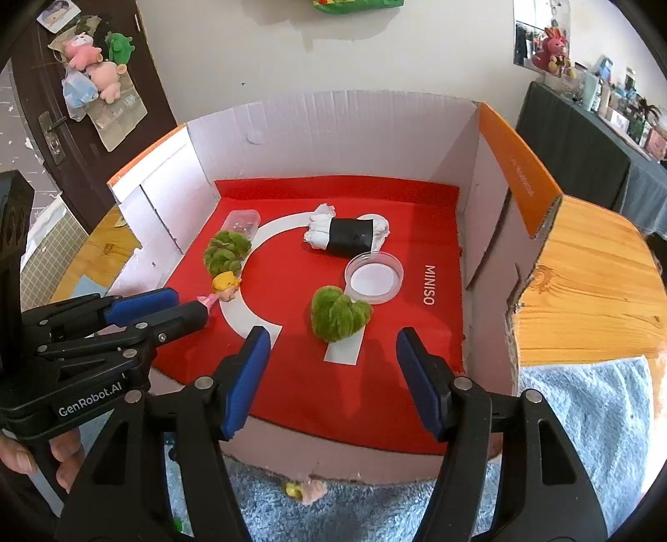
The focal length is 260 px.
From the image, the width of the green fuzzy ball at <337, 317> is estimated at 3.3 cm.
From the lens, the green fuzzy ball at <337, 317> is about 14.6 cm away.
